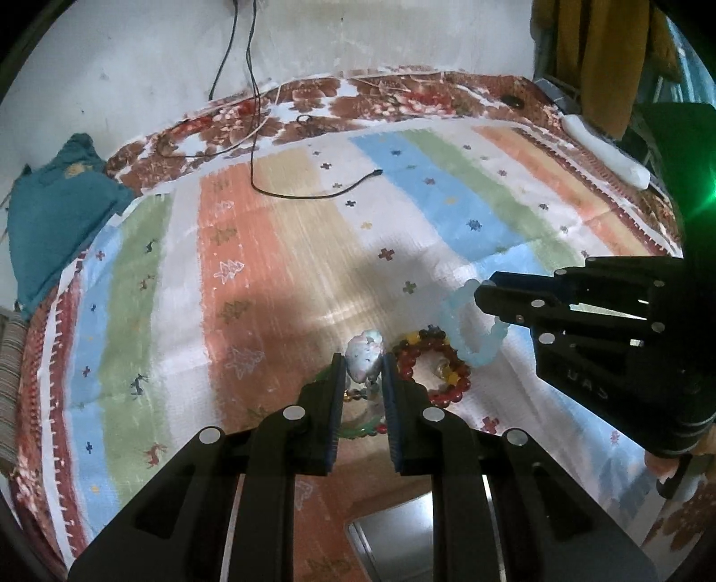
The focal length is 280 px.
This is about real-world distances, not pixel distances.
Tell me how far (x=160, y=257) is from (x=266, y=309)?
0.219 metres

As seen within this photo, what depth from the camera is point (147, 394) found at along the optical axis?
0.728 ft

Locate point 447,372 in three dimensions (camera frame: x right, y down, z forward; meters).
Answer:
(0.083, 0.075, 0.252)

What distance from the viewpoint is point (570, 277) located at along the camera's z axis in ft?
0.397

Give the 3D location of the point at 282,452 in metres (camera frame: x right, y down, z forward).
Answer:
(-0.020, 0.040, 0.059)

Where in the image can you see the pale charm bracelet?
[366,354]

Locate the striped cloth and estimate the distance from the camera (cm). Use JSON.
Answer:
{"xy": [277, 250], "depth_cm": 34.0}

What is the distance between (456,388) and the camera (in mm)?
233

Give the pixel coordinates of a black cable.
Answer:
[313, 197]

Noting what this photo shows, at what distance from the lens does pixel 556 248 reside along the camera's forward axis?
35.1 cm

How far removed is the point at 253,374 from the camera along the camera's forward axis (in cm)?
24.8

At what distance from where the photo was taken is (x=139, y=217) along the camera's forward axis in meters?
0.388

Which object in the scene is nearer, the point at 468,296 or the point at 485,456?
the point at 485,456

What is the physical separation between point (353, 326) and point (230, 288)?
0.518 ft

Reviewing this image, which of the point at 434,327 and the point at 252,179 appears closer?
the point at 434,327

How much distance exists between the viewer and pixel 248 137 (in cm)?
53.1

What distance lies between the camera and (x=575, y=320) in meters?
0.088

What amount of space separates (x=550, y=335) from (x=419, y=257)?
0.248 meters

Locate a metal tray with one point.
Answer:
[394,537]

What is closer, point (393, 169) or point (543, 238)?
point (543, 238)

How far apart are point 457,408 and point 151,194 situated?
2.147ft
